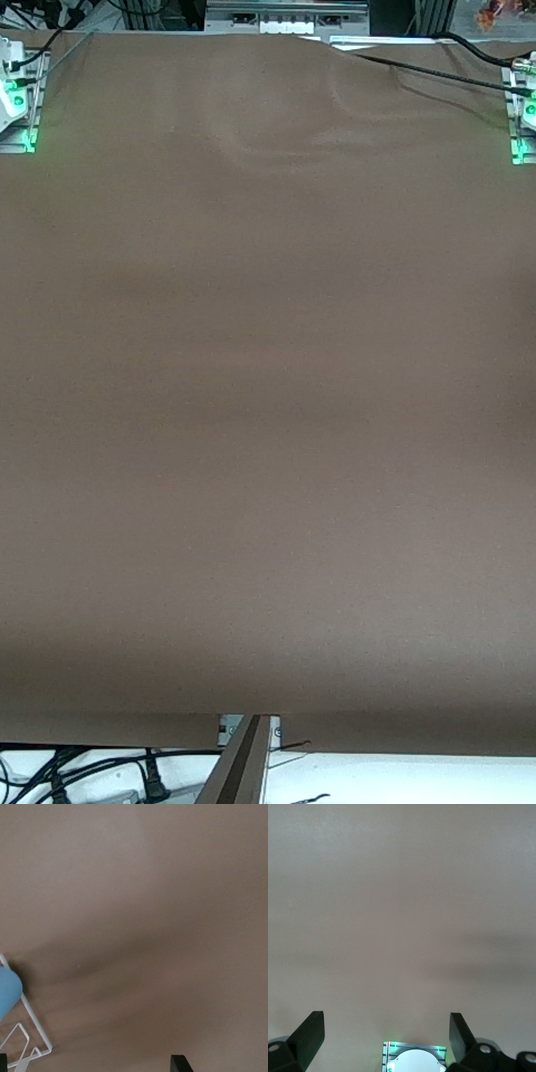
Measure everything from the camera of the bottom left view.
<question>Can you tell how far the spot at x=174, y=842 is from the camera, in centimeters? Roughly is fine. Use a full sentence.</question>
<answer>The depth of the spot at x=174, y=842 is 48 cm.</answer>
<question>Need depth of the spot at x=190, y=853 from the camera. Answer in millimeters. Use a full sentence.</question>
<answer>The camera is separated from the spot at x=190, y=853 by 485 mm.</answer>
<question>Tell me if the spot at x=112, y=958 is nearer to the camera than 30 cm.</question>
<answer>no</answer>
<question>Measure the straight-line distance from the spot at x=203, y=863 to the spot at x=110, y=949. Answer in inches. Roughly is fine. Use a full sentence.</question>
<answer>A string stretched from the spot at x=203, y=863 to the spot at x=110, y=949 would measure 9 in.</answer>
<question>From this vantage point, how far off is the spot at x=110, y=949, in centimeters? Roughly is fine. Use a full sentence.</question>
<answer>The estimated depth of the spot at x=110, y=949 from the camera is 51 cm.</answer>
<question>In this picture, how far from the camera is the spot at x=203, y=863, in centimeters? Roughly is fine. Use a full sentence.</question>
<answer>In camera coordinates, the spot at x=203, y=863 has a depth of 49 cm.</answer>
